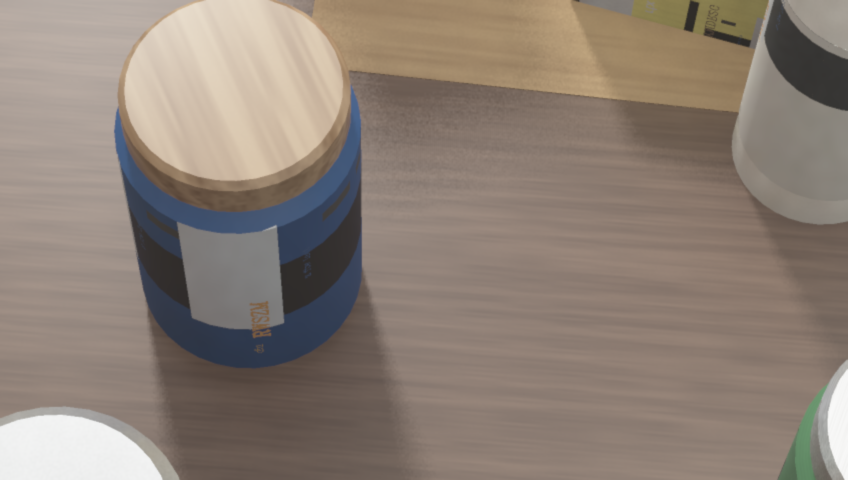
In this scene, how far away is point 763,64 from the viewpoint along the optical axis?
2.163 feet

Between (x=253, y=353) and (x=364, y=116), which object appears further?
(x=364, y=116)

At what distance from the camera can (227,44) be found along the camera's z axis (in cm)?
59.9

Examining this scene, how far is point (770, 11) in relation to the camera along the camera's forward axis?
2.115 ft

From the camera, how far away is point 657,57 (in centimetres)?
73.0

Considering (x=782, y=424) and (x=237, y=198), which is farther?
(x=782, y=424)

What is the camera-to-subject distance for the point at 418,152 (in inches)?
28.01

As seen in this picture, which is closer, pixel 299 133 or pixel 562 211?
pixel 299 133

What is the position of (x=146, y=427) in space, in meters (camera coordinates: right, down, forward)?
(-0.082, 0.056, 0.664)

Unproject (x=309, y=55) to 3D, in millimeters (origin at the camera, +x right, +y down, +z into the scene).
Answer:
(-31, -49, 598)

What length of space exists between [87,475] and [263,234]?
0.098 m

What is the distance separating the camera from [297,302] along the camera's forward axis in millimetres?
638

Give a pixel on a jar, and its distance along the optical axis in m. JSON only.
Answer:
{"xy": [242, 179], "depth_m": 0.579}

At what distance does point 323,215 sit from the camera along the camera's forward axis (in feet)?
1.987

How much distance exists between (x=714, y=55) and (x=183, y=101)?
213 millimetres

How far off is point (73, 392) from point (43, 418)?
138 millimetres

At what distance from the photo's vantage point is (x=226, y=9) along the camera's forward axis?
0.605 m

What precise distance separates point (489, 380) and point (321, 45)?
0.423ft
